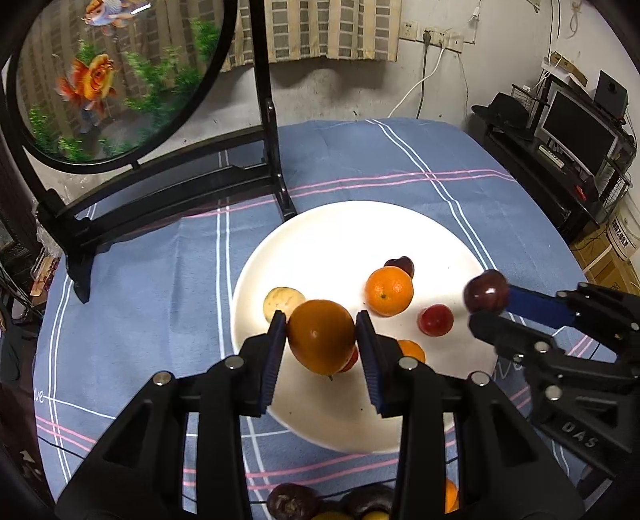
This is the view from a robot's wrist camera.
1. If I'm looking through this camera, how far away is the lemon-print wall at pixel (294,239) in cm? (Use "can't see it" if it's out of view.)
can't see it
2. Locate the white plate and estimate the distance from the camera (cm). (Use "can't see it" if it's out of view.)
(320,239), 26.9 cm
3. How far from point (404,143) is point (260,377) in cm?
Approximately 43.3 cm.
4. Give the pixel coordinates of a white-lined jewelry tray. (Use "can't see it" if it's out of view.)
can't see it
5. I'd like to know the distance between point (477,353) and the tangerine at pixel (389,291). Give it in cm. (Use "can't see it" if it's out of view.)
Approximately 11.1 cm.
6. At which pixel can you see a blue plaid tablecloth, and how far away, in cm? (Use "can't see it" if it's out of view.)
(140,288), 24.4 cm
7. I'm trying to figure out if point (413,383) or the orange fruit at pixel (321,337) is closer to the camera. Which? (Use "can't see it" if it's out of view.)
Point (413,383).
